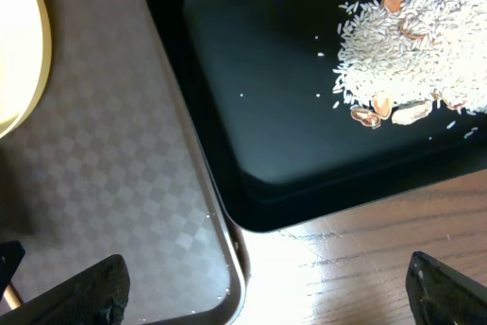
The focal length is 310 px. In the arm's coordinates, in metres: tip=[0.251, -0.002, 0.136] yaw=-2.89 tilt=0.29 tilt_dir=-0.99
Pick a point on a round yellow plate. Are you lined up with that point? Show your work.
Round yellow plate: at (7, 43)
Where the gripper would land: (280, 184)
Error right in the image ≈ -0.216 m
Error up in the image ≈ 0.108 m
Image right, in the arm's axes = (cos(yaw), sin(yaw)) = (cos(-2.89), sin(-2.89)) = (-0.969, -0.249)
Image up, in the arm's axes = (-sin(yaw), cos(yaw)) = (0.249, -0.969)
Move = error right * image right + error up * image up = -0.216 * (-0.969, -0.249) + 0.108 * (0.249, -0.969) = (0.236, -0.051) m
New position = tip + move = (0.251, -0.002) + (0.236, -0.051) = (0.487, -0.053) m
Distance to move = sqrt(0.236^2 + (-0.051)^2) = 0.241 m
Lined up (within 0.02 m)? 0.241 >= 0.02, so no
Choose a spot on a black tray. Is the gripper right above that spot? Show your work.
Black tray: at (300, 164)
Where the gripper would land: (280, 184)
Error right in the image ≈ 0.015 m
Error up in the image ≈ 0.016 m
Image right, in the arm's axes = (cos(yaw), sin(yaw)) = (cos(-2.89), sin(-2.89)) = (-0.969, -0.249)
Image up, in the arm's axes = (-sin(yaw), cos(yaw)) = (0.249, -0.969)
Move = error right * image right + error up * image up = 0.015 * (-0.969, -0.249) + 0.016 * (0.249, -0.969) = (-0.011, -0.019) m
New position = tip + move = (0.251, -0.002) + (-0.011, -0.019) = (0.240, -0.021) m
Distance to move = sqrt((-0.011)^2 + (-0.019)^2) = 0.022 m
Lined up (within 0.02 m)? 0.022 >= 0.02, so no
